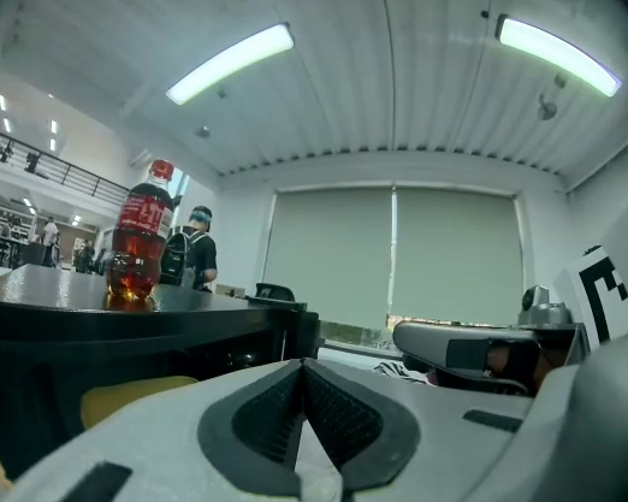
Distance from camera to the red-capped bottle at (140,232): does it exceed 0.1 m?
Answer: Yes.
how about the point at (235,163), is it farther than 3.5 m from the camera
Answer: No.
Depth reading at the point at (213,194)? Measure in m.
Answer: 2.94 m.
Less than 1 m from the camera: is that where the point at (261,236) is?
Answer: No.
